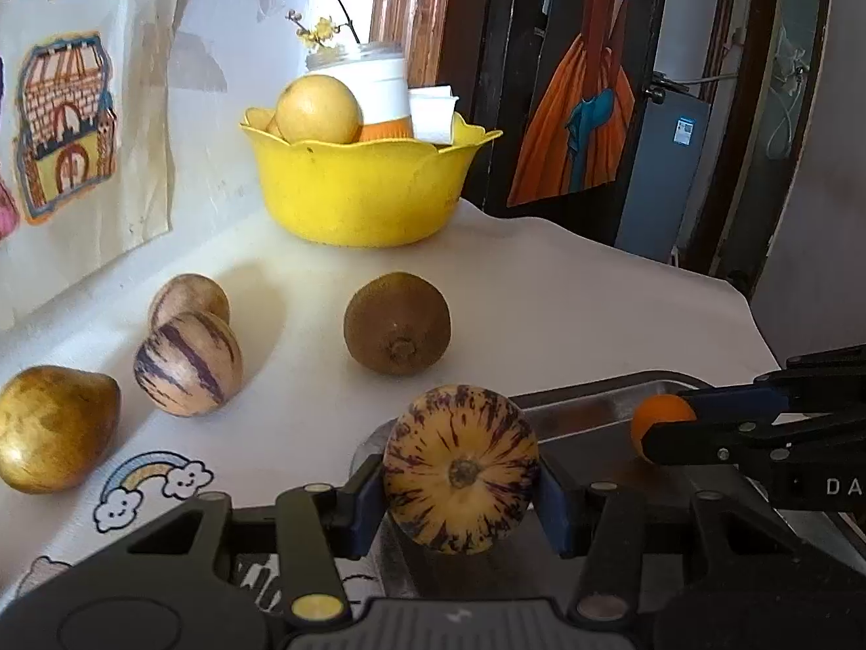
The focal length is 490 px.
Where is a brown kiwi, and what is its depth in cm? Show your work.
Pixel: (398, 321)
Edge pixels: (344, 324), (450, 324)
Apparent size = 450 − 344 = 106 px
True size ≈ 5.3 cm
Distance = focal length × true size ÷ apparent size = 490 × 5.3 ÷ 106 = 24.5 cm
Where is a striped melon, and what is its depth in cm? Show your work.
Pixel: (460, 463)
Edge pixels: (436, 550), (482, 388)
Apparent size = √((482 − 436)² + (550 − 388)²) = 168 px
True size ≈ 4.7 cm
Distance = focal length × true size ÷ apparent size = 490 × 4.7 ÷ 168 = 13.7 cm
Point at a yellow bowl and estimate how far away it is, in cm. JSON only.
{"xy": [376, 194], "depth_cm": 32.3}
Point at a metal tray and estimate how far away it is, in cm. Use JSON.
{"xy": [580, 425], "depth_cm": 23.3}
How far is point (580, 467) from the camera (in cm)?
21.3
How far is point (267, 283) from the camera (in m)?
0.314
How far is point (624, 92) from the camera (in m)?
1.027
